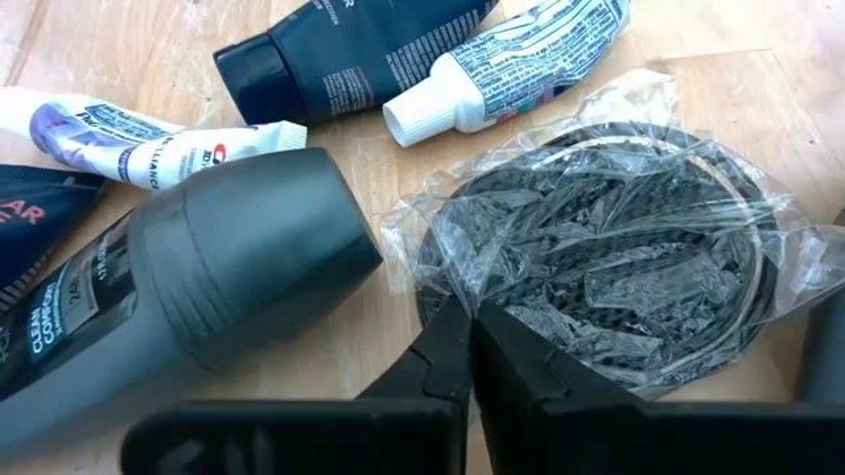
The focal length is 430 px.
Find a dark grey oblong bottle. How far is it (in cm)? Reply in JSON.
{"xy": [235, 257], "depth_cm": 8.5}
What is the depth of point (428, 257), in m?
0.111
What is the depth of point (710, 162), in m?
0.116
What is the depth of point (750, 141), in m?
0.138
